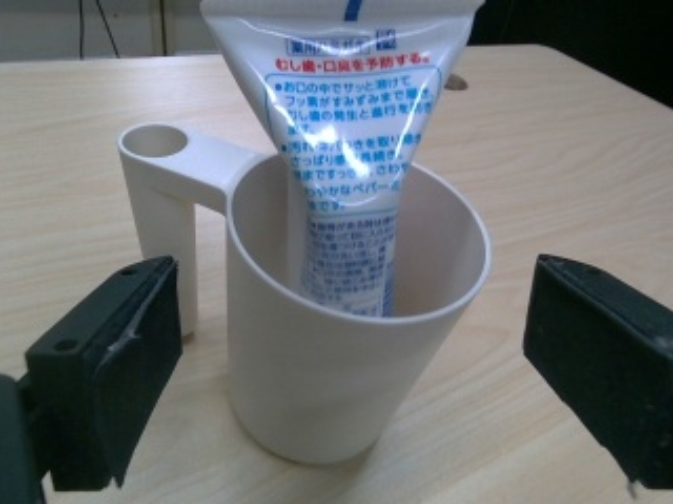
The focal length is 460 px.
Checking: how far is the side handle at pixel (169, 175) from my camera right now? Roughly is fine. Answer in a sentence. Answer: The camera is separated from the side handle at pixel (169, 175) by 13 cm.
I want to know how far the cup at pixel (348, 347) is from the spot at (154, 460). Roughly is fine. Answer in a sentence. Answer: A string stretched from the cup at pixel (348, 347) to the spot at (154, 460) would measure 10 cm.
Tell me the distance from the camera to the tube at pixel (348, 135). Roughly is fine. Answer in a sentence. Answer: From where the picture was taken, the tube at pixel (348, 135) is about 10 cm away.
camera to the cup at pixel (348, 347) distance pls
Roughly is fine. Answer in a sentence. Answer: From where the picture was taken, the cup at pixel (348, 347) is about 11 cm away.
I'm trying to tell which is farther from the camera, the spot at (613, 364) or the spot at (106, 164). Answer in a sentence. Answer: From the camera's viewpoint, the farther of the spot at (613, 364) and the spot at (106, 164) is the spot at (106, 164).
